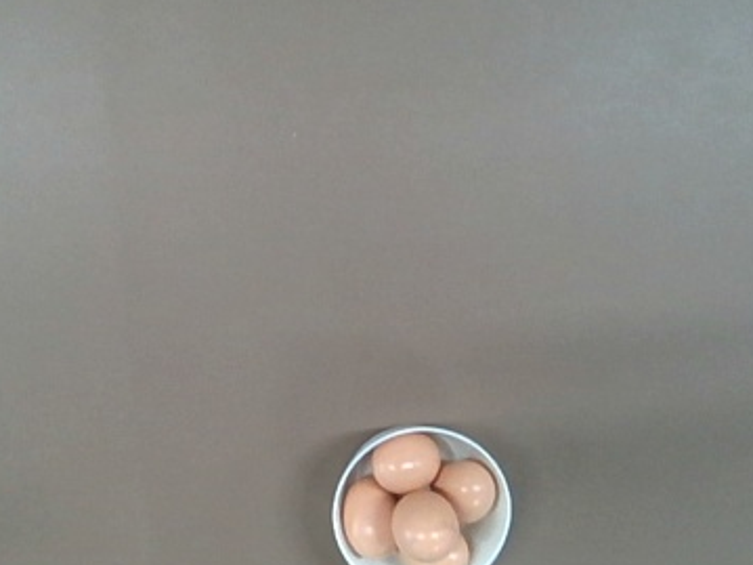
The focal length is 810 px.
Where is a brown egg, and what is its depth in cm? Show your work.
Position in the image: (403, 465)
Opposite edges: (373, 472), (439, 452)
Span in the image = sqrt((439 - 373)**2 + (472 - 452)**2) = 69 px
Real span ~ 4.5 cm
Distance = focal length * real span / span in the image = 810 * 4.5 / 69 = 52.8 cm
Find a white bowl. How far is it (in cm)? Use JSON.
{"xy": [487, 534], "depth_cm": 53.7}
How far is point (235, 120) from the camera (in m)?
0.545
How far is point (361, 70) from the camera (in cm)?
54.0
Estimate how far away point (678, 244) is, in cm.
55.6
